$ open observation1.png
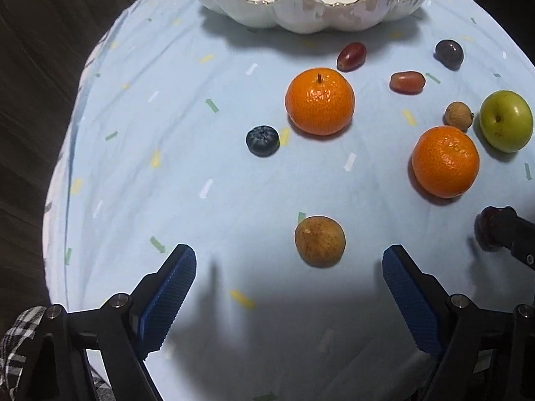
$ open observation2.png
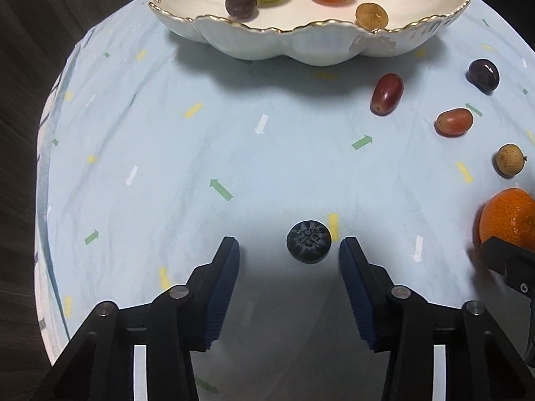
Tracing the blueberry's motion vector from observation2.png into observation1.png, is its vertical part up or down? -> Up.
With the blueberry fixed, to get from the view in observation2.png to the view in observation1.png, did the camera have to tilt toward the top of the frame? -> No.
